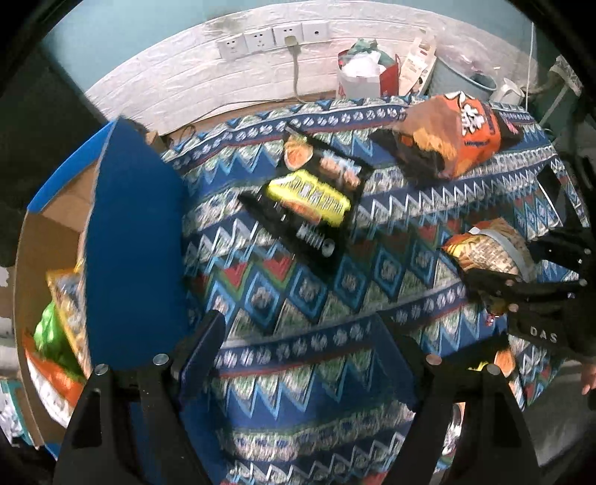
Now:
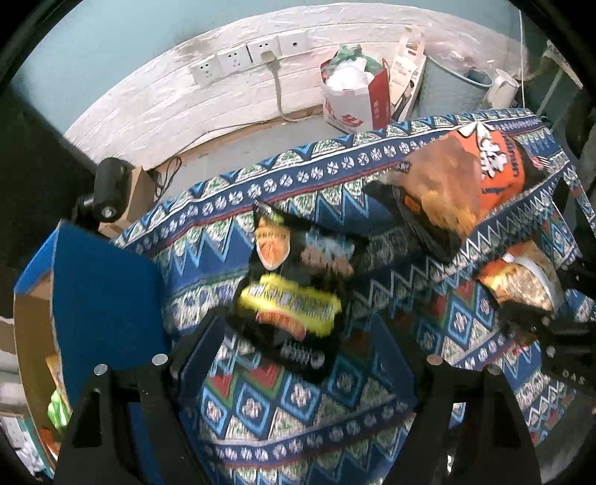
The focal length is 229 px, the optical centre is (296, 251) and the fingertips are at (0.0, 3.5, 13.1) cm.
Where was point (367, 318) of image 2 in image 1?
[369, 229]
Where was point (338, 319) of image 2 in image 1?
[347, 216]
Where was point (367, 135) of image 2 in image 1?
[374, 99]
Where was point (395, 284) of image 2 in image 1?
[392, 206]
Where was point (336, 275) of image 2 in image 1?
[346, 182]
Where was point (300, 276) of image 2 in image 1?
[319, 174]
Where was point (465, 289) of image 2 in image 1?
[454, 225]
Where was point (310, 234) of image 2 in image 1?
[327, 152]
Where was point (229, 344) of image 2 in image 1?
[248, 235]
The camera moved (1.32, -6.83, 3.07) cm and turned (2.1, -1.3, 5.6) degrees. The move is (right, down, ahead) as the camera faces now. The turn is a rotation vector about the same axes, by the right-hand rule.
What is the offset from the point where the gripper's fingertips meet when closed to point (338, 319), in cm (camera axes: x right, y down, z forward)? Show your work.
In image 1: (347, 216)
Lens distortion: small
Without the rotation = (347, 216) rotated by (-2.1, 1.3, -5.6) degrees = (349, 219)
Parallax in y = 219 − 319 = -100 px
Pixels from centre = 219 − 251 = -32 px
Depth = (focal length × move down − pixels from centre × move ahead) / parallax = (229 × (-6.83) − (-32) × 3.07) / (-100) = (-1564.07 − (-98.24)) / (-100) = -1465.83 / (-100) = 14.7 cm
Right of the camera ≈ 2.8 cm
Down from the camera ≈ 4.5 cm
Offset = (right, down, depth) − fingertips = (2.8, 4.5, 14.7) − (0.0, 3.5, 13.1) = (2.8, 1.0, 1.6) cm
Would the fingertips close on that exact spot? maybe
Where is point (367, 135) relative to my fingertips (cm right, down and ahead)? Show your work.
In image 1: (374, 99)
Lens distortion: too large to triangulate
Estimated depth ≈ 18.2 cm
Right of the camera ≈ 6.4 cm
Down from the camera ≈ -10.5 cm
Offset = (right, down, depth) − fingertips = (6.4, -10.5, 18.2) − (0.0, 3.5, 13.1) = (6.4, -14.0, 5.1) cm
Would the fingertips close on that exact spot? no
